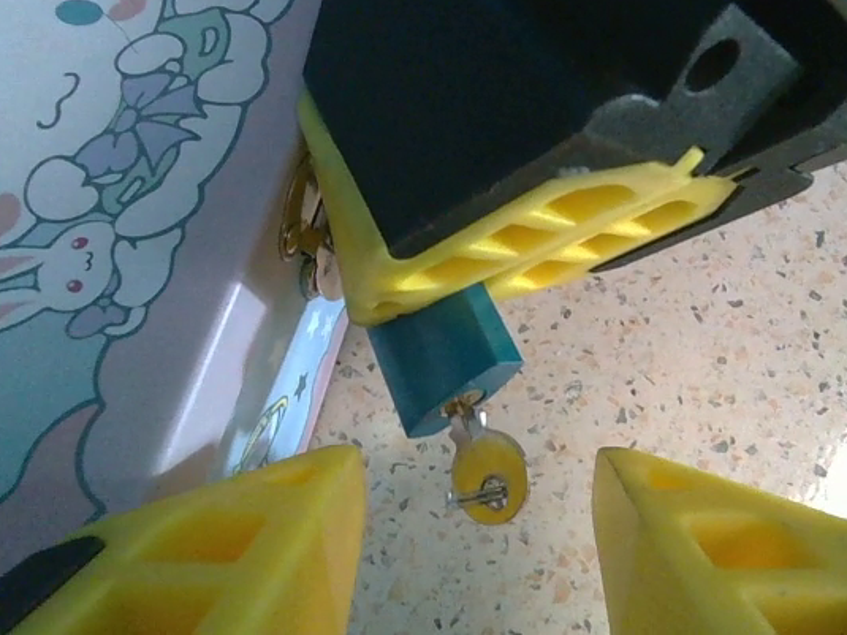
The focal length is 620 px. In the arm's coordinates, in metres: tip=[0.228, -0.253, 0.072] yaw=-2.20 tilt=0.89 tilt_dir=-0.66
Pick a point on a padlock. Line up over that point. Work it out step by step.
Padlock: at (447, 366)
Going straight down, the gripper lands at: (477, 481)
Error right in the image ≈ -0.005 m
Error up in the image ≈ 0.017 m
Image right, in the arm's axes = (cos(yaw), sin(yaw)) = (cos(-2.20), sin(-2.20)) = (-0.589, -0.808)
Image up, in the arm's axes = (-sin(yaw), cos(yaw)) = (0.808, -0.589)
Move = error right × image right + error up × image up = -0.005 × (-0.589, -0.808) + 0.017 × (0.808, -0.589) = (0.017, -0.006) m
Target = tip + move = (0.228, -0.253) + (0.017, -0.006) = (0.245, -0.259) m
Distance to move = √(0.017² + (-0.006)²) = 0.018 m
Already lined up (within 0.02 m)? 0.018 < 0.02, so yes
